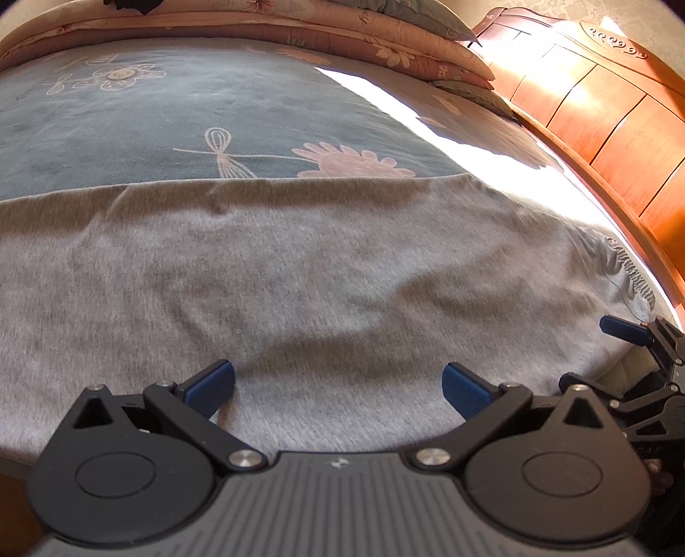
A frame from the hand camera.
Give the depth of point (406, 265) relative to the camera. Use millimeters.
The camera is 229 millimeters from point (406, 265).
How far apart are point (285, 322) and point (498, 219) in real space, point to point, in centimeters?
Straight line: 27.6 centimeters.
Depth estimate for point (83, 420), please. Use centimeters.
Somewhere near 6.5 centimeters.
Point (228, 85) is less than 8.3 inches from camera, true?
No
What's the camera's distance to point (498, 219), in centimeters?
Roughly 32.4 centimeters from the viewpoint.
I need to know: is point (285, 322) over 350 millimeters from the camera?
No
